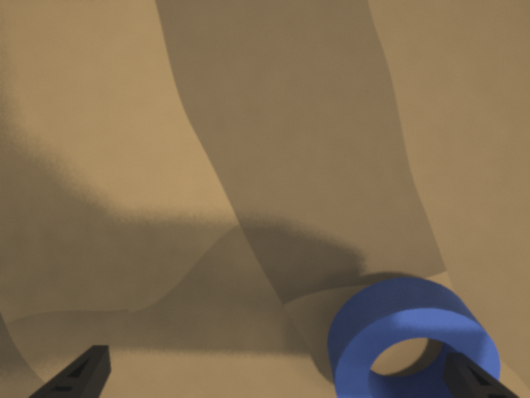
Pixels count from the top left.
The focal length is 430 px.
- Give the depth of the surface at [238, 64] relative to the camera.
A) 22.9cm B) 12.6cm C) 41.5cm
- B) 12.6cm
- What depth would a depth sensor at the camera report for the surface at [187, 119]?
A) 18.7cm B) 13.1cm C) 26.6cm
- B) 13.1cm
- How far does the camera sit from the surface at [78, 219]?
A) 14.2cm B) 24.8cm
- A) 14.2cm
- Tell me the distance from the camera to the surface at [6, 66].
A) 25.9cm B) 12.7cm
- B) 12.7cm
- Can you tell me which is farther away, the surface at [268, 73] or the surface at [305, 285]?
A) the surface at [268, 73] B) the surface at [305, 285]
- B) the surface at [305, 285]
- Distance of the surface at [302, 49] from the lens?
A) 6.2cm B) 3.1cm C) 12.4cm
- C) 12.4cm
